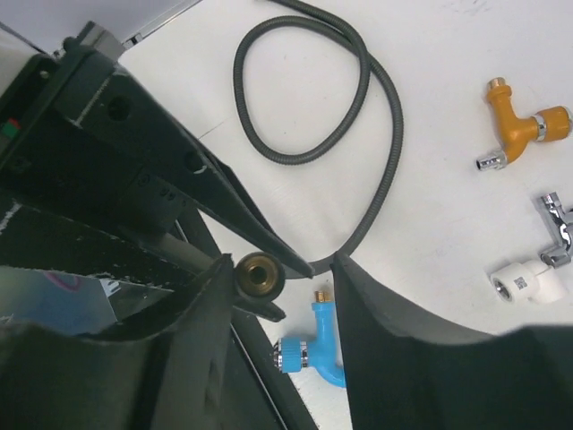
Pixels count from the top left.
Operator: Would the gripper still be short of the shiny chrome faucet after advancing 20 centimetres in the direction it points?
Robot: No
Operator: You're trying to reach the shiny chrome faucet. Move left or right?
Robot: Right
